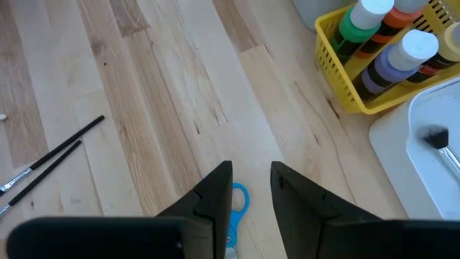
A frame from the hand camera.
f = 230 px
Operator: Check the distance from my fingertips to the blue handle at 237,198.
Robot: 0.167 m
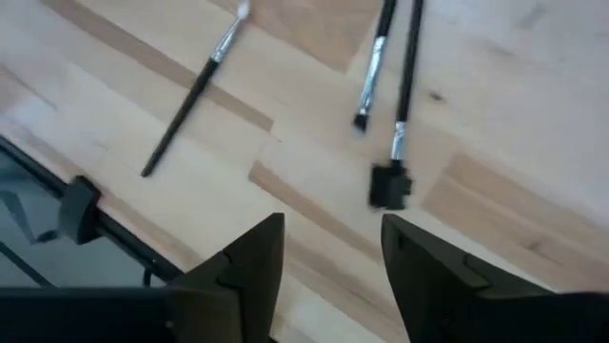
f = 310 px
Operator: Check the distance from my fingertips to the slim brush at 374,65.
Robot: 0.101 m
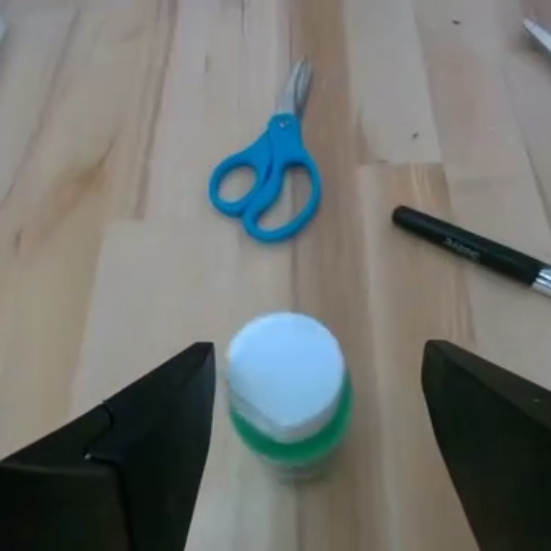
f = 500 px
Operator: Check the distance from my fingertips to the cap at 286,384.
Robot: 0.010 m
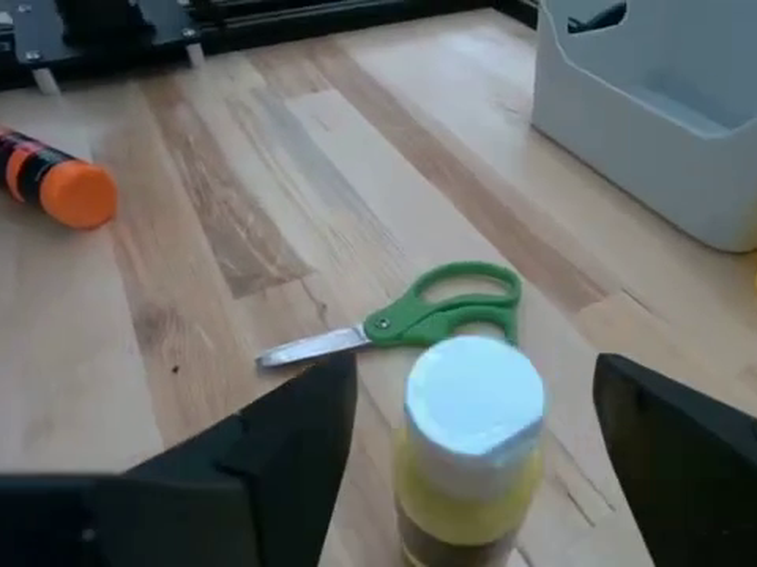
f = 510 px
Operator: Check the distance from my fingertips to the white-capped yellow bottle at 467,433.
Robot: 0.023 m
